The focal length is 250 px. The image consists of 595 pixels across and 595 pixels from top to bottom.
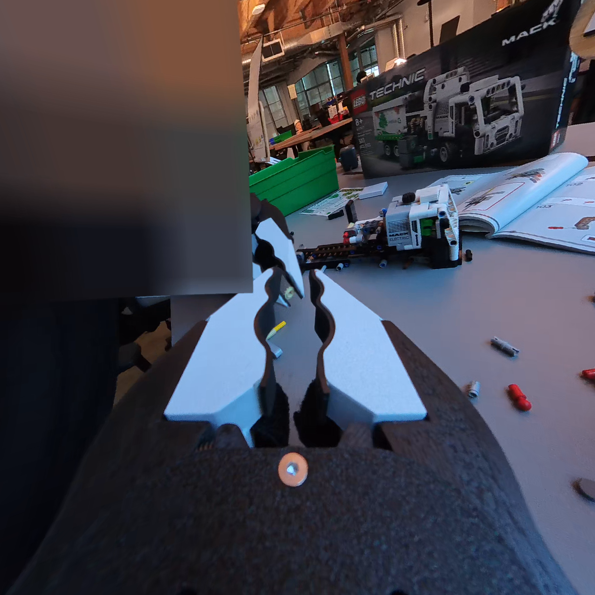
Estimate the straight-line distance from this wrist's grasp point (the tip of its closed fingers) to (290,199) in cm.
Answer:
51.7

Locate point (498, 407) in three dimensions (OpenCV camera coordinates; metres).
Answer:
(0.118, 0.064, 0.146)

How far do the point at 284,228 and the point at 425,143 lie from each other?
1.372ft

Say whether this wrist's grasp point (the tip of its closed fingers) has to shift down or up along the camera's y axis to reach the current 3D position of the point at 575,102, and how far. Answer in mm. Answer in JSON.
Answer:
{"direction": "up", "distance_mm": 714}

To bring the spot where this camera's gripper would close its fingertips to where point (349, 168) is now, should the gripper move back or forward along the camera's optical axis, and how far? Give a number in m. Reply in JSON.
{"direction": "forward", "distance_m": 0.631}

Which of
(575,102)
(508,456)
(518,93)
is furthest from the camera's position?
(575,102)

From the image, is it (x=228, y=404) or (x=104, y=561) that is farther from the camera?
(x=228, y=404)

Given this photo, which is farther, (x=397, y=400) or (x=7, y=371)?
(x=7, y=371)

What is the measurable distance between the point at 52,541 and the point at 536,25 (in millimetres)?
588

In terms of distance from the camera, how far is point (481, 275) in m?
0.235

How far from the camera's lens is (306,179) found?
611 mm

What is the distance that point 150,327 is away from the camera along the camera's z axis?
49.53 inches

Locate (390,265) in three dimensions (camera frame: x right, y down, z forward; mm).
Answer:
(112, -39, 301)

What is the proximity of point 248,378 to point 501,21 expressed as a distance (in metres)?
0.556

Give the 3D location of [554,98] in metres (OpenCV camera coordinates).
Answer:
(0.351, -0.272, 0.341)

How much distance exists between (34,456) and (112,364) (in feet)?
0.321

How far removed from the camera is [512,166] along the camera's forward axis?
395 millimetres

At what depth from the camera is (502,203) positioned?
275 millimetres

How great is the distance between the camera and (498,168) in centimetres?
41.0

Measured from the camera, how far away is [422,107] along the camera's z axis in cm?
46.2

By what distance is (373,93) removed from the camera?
0.511 metres

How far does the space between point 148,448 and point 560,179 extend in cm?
44.6

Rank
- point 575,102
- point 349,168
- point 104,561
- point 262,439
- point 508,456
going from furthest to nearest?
1. point 575,102
2. point 349,168
3. point 262,439
4. point 508,456
5. point 104,561

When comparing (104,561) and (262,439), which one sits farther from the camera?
(262,439)

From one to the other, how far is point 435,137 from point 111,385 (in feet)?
2.108

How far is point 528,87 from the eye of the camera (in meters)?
0.352

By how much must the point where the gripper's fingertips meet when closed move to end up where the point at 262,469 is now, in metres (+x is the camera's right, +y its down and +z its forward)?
(-0.006, 0.049, -0.103)
